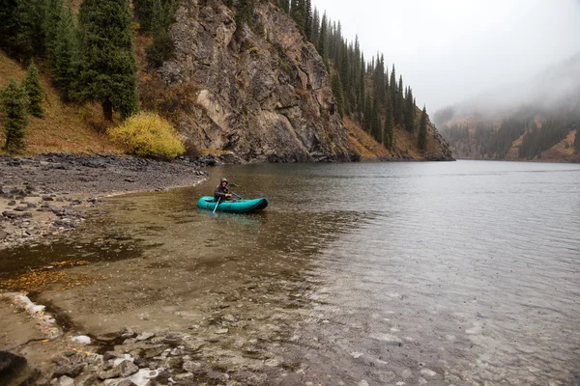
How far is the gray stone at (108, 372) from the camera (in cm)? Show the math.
Opposite edges: (98, 377), (119, 371)
Actual span ≈ 34.2 cm
Span in the image = sqrt((119 - 98)^2 + (377 - 371)^2) = 22 px
Focal length ≈ 350 px
Distance = focal length * actual span / span in the image = 350 * 34.2 / 22 = 544.1 cm
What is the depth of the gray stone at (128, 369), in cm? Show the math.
Opposite edges: (118, 368), (139, 368)
Actual span ≈ 32.1 cm
Span in the image = 139 - 118 = 21 px
Distance = focal length * actual span / span in the image = 350 * 32.1 / 21 = 535.0 cm
